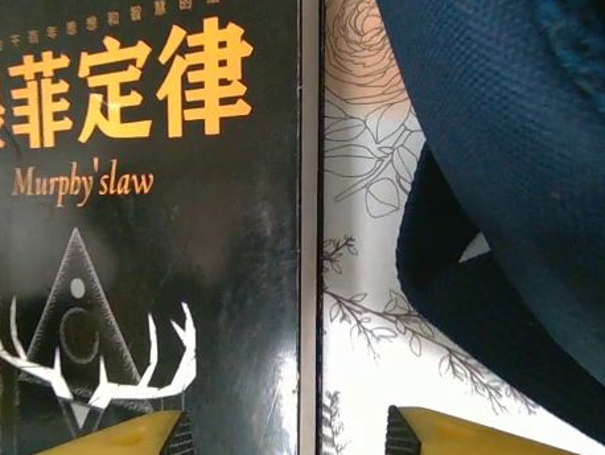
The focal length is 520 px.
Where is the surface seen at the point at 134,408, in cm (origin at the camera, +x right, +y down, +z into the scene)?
(-4.7, 5.1, 14.1)

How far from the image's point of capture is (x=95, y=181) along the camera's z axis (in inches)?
5.64

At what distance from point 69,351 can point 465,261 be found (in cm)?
11.7

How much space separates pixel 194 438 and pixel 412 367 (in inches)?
2.36

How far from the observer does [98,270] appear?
0.145 metres

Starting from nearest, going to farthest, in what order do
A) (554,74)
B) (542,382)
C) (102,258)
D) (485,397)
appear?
(554,74)
(542,382)
(485,397)
(102,258)

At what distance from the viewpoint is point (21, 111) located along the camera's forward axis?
15.5 cm

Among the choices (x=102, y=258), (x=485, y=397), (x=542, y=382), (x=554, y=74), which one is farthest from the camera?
(x=102, y=258)

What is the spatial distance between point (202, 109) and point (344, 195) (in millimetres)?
41

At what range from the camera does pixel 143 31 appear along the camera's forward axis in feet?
0.442

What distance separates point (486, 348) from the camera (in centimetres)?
9.6

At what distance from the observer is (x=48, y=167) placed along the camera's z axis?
0.151 m

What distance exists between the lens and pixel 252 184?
0.125 m

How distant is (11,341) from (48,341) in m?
0.017

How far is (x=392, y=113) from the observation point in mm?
124

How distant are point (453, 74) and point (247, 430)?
0.328ft

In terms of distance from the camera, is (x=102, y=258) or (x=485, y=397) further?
(x=102, y=258)

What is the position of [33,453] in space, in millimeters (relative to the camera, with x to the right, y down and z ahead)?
(-87, 73, 161)

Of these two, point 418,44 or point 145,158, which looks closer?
point 418,44

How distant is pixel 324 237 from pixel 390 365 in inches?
1.41

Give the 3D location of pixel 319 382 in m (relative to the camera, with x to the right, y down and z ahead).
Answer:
(0.004, 0.041, 0.135)

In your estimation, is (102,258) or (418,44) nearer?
(418,44)

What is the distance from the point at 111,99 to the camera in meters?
0.140
